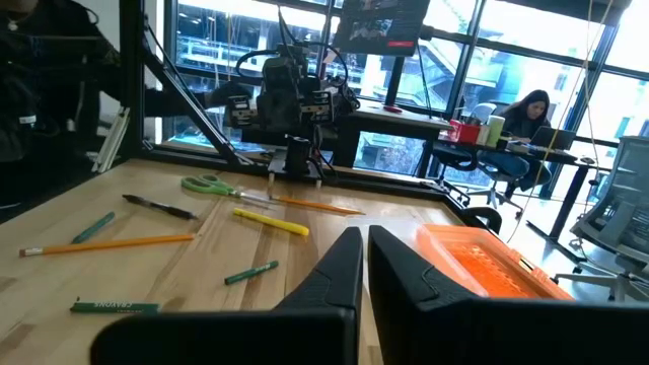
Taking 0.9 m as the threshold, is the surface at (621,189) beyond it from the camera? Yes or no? yes
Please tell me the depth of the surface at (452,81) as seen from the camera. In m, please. approx. 3.4 m
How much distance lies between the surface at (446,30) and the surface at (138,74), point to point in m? approx. 3.3 m
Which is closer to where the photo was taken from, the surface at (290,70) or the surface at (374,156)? the surface at (290,70)
